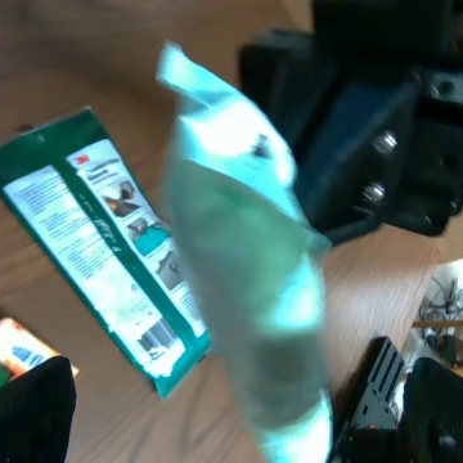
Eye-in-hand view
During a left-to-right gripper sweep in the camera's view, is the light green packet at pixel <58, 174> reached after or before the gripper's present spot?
before
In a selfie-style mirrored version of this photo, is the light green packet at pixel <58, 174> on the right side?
yes
